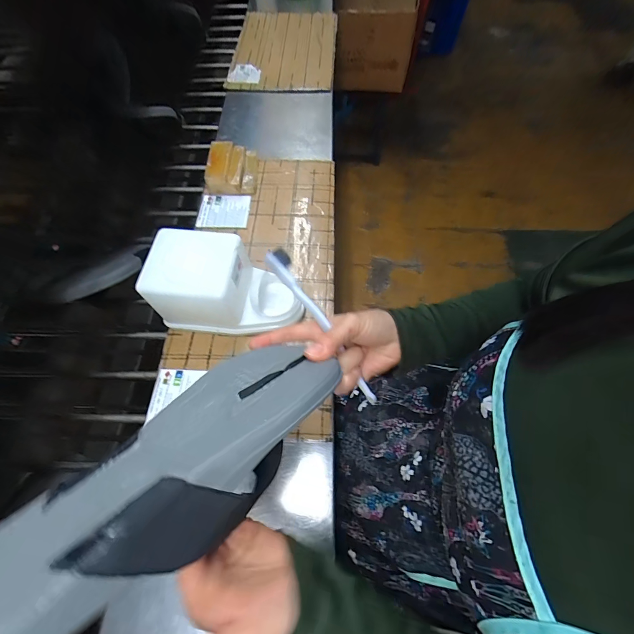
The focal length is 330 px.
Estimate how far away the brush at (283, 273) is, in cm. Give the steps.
Opposite edges: (275, 249), (370, 403)
True size across the view ≈ 17.4 cm
Size in the image = √((370 − 275)² + (403 − 249)²) = 181 px
Depth = focal length × true size / size in the image = 330 × 17.4 / 181 = 31.7 cm
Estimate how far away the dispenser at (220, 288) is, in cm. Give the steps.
Opposite edges: (135, 287), (300, 303)
True size across the view ≈ 22.3 cm
Size in the image = √((300 − 135)² + (303 − 287)²) = 166 px
Depth = focal length × true size / size in the image = 330 × 22.3 / 166 = 44.3 cm
